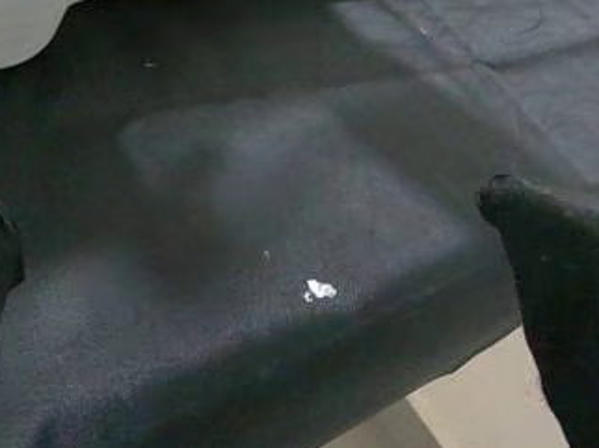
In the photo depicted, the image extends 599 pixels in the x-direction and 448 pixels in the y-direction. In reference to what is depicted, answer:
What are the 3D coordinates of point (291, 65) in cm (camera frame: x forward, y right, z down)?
(23.5, -0.3, -5.0)

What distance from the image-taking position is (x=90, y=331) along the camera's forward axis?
151 millimetres

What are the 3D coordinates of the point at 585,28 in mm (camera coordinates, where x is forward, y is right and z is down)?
(368, 134, -93)

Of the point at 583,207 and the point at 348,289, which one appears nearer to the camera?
the point at 583,207

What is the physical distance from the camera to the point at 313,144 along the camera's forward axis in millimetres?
221

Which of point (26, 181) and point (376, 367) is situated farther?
point (376, 367)

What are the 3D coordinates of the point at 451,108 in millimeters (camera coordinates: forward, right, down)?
(269, 52, -41)

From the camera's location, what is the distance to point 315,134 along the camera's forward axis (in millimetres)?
223

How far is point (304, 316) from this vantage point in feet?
0.61

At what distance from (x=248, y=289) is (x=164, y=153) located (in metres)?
0.04

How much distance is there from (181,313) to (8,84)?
6.8 cm

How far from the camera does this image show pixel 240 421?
6.91 inches

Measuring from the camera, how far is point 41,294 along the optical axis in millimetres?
149

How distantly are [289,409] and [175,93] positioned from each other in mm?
87

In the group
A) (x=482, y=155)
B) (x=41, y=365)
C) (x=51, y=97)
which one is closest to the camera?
(x=41, y=365)

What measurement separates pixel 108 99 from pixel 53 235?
1.77 inches

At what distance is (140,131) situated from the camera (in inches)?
7.36

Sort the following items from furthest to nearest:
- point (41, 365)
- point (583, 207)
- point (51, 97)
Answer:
point (51, 97) → point (41, 365) → point (583, 207)

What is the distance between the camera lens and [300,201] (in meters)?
0.21

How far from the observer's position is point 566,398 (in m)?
0.09

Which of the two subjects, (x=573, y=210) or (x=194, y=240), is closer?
(x=573, y=210)

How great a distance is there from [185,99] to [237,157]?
2.1 cm
